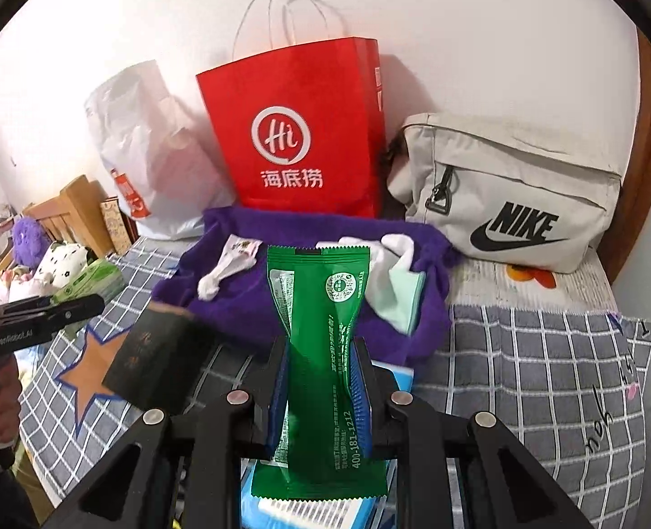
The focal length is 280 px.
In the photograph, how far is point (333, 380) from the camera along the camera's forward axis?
0.352 ft

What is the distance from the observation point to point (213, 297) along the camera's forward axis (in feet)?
1.13

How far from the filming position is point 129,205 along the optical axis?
40.1 cm

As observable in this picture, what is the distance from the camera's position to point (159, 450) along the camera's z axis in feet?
0.17

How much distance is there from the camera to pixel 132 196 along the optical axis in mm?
375

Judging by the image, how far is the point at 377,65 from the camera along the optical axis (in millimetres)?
306

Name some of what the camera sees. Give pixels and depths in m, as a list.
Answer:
- beige waist bag (513, 192): 0.266 m
- sock (228, 269): 0.361 m
- dark green packet (319, 328): 0.119 m

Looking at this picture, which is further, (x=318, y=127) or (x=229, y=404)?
(x=318, y=127)

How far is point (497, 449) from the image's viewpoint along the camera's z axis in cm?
5.1

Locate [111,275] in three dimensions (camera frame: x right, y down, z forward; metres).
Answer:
(-0.186, 0.008, 0.190)

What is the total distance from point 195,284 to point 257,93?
10.54 inches

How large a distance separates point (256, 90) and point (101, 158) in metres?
0.29

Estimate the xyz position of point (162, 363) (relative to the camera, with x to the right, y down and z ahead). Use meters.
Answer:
(-0.158, 0.095, 0.223)

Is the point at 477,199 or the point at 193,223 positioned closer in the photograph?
the point at 477,199

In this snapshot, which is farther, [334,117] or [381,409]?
[334,117]

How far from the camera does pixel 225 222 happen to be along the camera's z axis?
0.43m

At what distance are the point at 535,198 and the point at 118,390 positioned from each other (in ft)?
1.65

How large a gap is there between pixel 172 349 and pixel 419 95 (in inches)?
18.06
